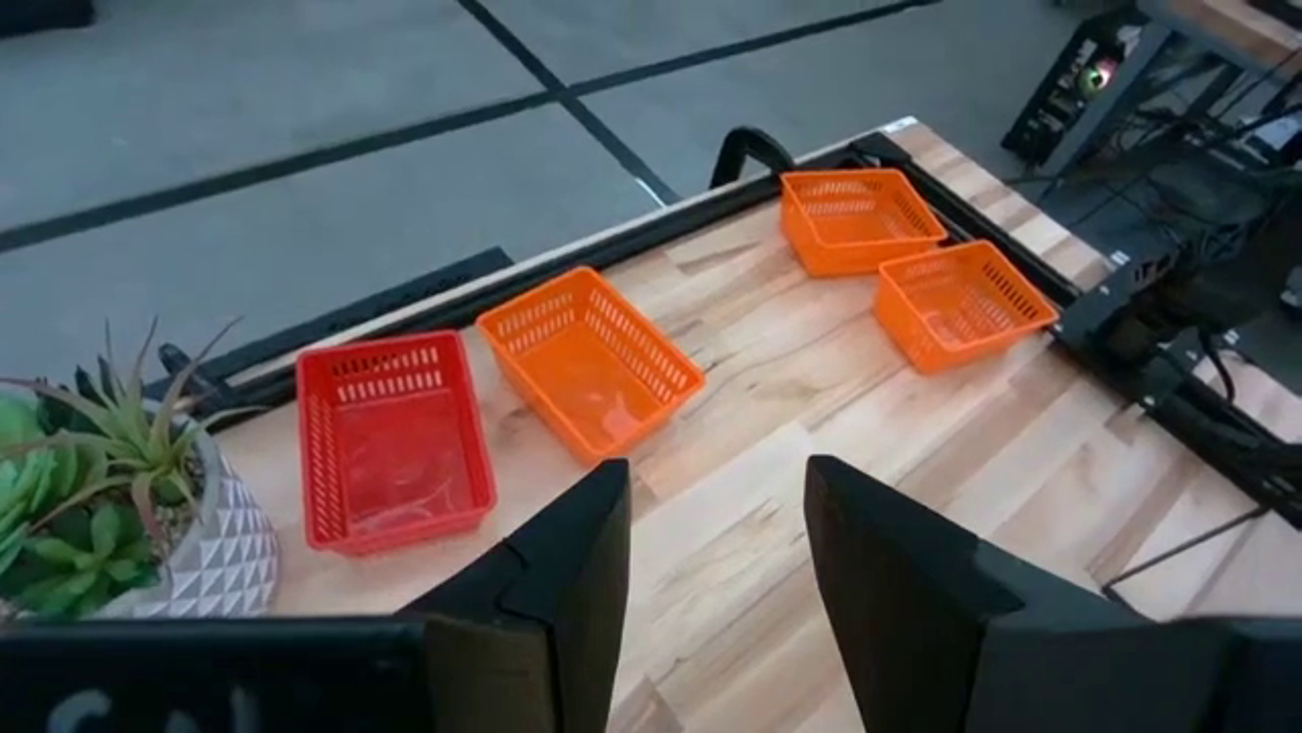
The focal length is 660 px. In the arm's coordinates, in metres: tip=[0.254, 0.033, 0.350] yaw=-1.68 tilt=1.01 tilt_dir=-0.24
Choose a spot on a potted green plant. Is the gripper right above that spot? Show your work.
Potted green plant: pixel (102, 508)
Spot straight below the gripper: below the picture
Error right in the picture ≈ -0.223 m
Error up in the picture ≈ 0.079 m
Picture right, in the arm's axes = (cos(yaw), sin(yaw)) = (cos(-1.68), sin(-1.68)) = (-0.109, -0.994)
Picture up, in the arm's axes = (-sin(yaw), cos(yaw)) = (0.994, -0.109)
Move = error right * picture right + error up * picture up = -0.223 * (-0.109, -0.994) + 0.079 * (0.994, -0.109) = (0.103, 0.213) m
Target = tip + move = (0.254, 0.033) + (0.103, 0.213) = (0.357, 0.246) m
Length of the move = sqrt(0.103^2 + 0.213^2) = 0.237 m
Lined up (within 0.02 m)? 0.237 >= 0.02, so no
